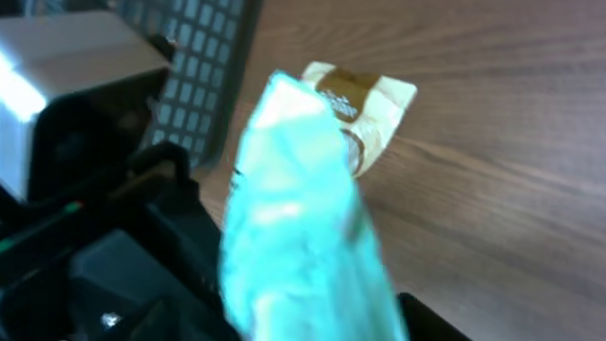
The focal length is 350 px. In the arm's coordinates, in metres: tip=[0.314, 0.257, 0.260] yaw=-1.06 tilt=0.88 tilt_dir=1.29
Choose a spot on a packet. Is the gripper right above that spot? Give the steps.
Packet: pixel (369, 98)
Where the gripper would land: (498, 258)
Gap right in the image ≈ -0.110 m
Gap up in the image ≈ 0.167 m
Image right, in the arm's axes = (cos(yaw), sin(yaw)) = (cos(-1.06), sin(-1.06)) = (0.489, -0.872)
Image up, in the arm's axes = (-sin(yaw), cos(yaw)) = (0.872, 0.489)
Move = gap right × image right + gap up × image up = -0.110 × (0.489, -0.872) + 0.167 × (0.872, 0.489) = (0.092, 0.178) m
Goal = tip + move = (0.314, 0.257) + (0.092, 0.178) = (0.406, 0.435) m
Distance to move = √(0.092² + 0.178²) = 0.200 m
Lined up (within 0.02 m)? 0.200 ≥ 0.02, so no
